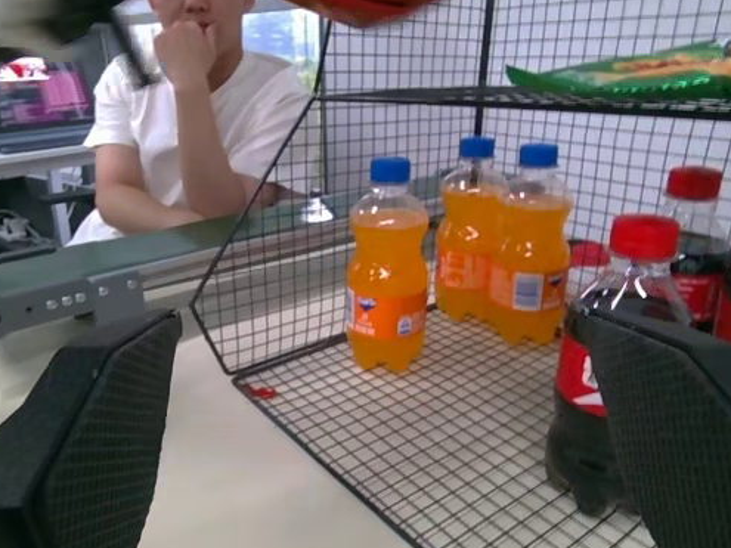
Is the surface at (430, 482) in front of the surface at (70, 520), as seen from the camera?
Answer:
No.
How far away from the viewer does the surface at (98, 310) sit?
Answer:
47 centimetres.
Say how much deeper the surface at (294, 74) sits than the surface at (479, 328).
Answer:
55 centimetres.
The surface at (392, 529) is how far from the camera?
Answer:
31 centimetres.
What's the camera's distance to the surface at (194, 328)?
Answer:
53 centimetres.
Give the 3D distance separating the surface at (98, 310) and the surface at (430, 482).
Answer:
30 centimetres.
